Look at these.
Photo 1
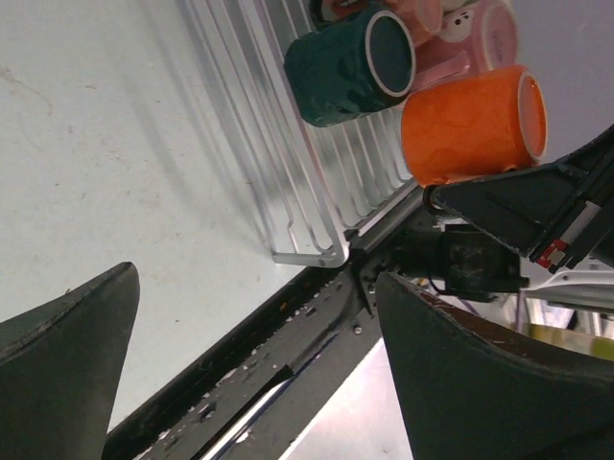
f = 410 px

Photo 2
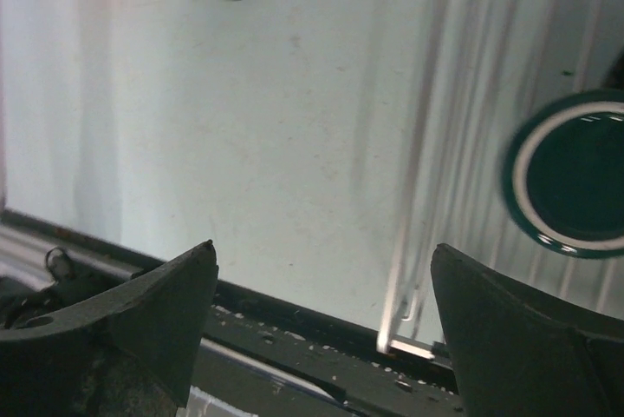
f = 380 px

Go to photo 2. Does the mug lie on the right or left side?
Right
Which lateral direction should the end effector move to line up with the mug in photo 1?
Right
